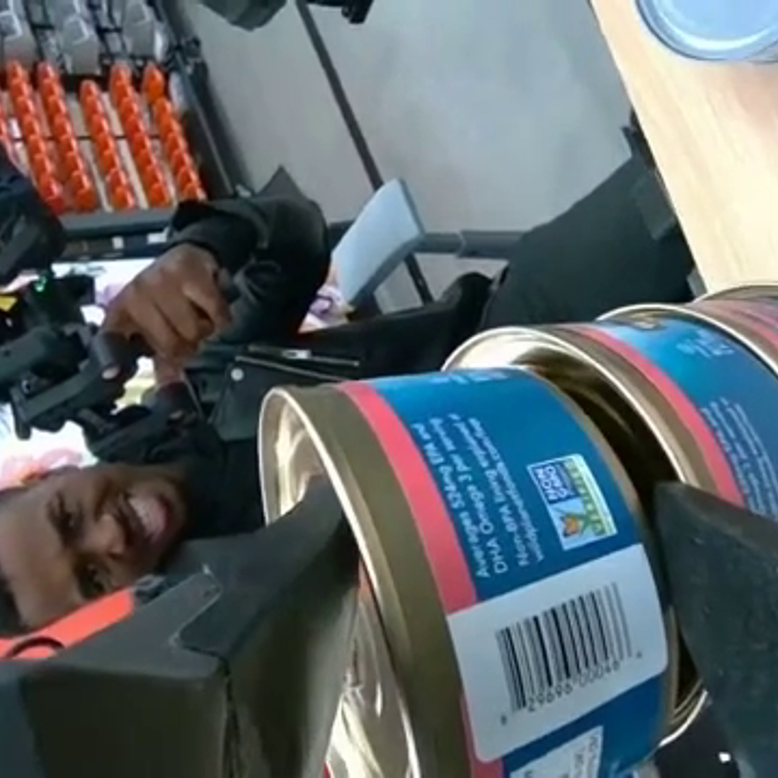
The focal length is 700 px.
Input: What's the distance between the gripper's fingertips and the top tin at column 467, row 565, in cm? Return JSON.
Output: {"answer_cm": 2}
